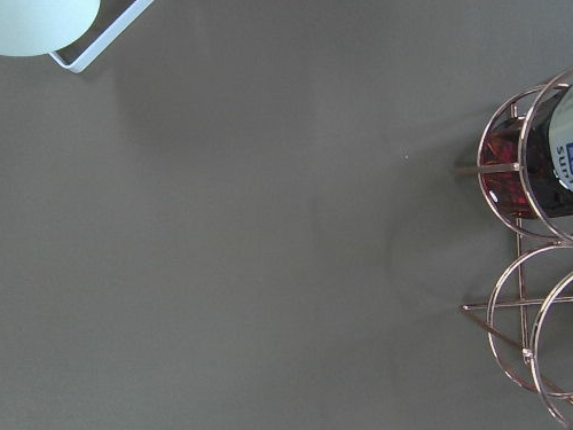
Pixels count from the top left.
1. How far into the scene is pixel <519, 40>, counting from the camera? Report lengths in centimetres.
It's 33.9 cm away.
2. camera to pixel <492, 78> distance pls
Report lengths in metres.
Close to 0.340 m.
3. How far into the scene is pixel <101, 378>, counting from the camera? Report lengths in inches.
Maybe 13.9 in.
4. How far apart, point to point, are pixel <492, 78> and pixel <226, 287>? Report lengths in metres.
I'd say 0.220 m.
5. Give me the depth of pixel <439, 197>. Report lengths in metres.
Estimated at 0.345 m.
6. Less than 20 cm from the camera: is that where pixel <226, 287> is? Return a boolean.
False
